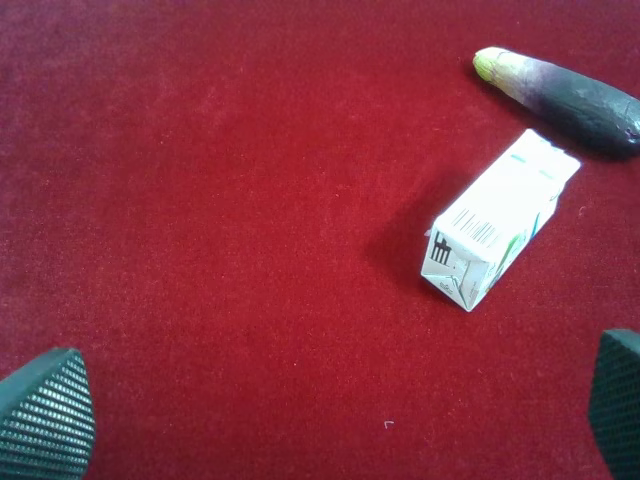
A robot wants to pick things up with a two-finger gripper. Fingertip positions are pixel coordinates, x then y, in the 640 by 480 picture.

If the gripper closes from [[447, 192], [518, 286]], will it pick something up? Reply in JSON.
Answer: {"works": true}

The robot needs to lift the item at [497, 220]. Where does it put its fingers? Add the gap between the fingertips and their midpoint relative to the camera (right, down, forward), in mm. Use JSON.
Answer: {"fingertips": [[457, 193], [537, 247]], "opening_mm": 62, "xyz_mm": [113, -14, 400]}

